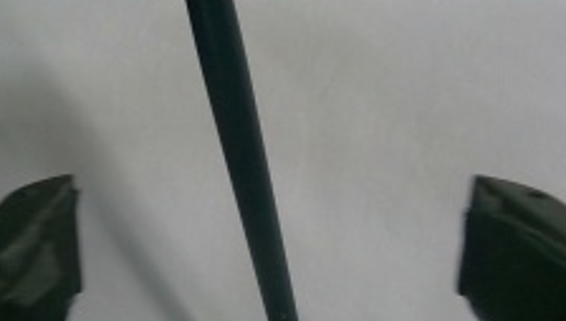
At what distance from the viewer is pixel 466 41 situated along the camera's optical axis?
24.4cm

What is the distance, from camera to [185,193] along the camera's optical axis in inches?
8.19

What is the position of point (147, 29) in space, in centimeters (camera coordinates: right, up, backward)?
(-6.8, 6.6, -27.3)

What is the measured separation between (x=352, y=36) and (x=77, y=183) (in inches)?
5.37

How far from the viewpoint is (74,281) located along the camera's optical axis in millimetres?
91

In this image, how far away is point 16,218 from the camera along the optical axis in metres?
0.081

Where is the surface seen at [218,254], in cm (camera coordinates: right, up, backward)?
(-2.3, -3.3, -19.0)

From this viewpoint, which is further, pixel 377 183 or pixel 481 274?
pixel 377 183

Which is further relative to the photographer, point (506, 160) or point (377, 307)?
point (506, 160)

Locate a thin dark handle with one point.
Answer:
(248,180)

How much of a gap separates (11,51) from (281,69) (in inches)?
5.67

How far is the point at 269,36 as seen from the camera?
0.852 ft

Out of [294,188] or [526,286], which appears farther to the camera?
[294,188]

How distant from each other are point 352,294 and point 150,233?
75 millimetres

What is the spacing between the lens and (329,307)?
175 millimetres

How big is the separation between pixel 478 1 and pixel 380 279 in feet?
0.478

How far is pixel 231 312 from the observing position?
0.578 feet

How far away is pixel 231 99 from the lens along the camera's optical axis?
0.308 ft
